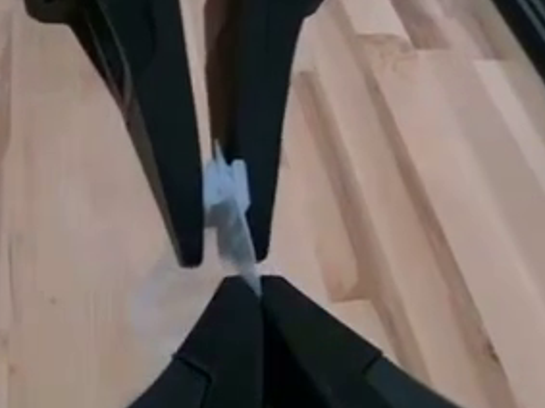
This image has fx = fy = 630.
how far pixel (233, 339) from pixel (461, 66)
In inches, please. 18.8
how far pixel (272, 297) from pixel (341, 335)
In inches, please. 0.6
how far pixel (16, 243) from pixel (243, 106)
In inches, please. 10.2
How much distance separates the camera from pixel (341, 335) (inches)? 3.2
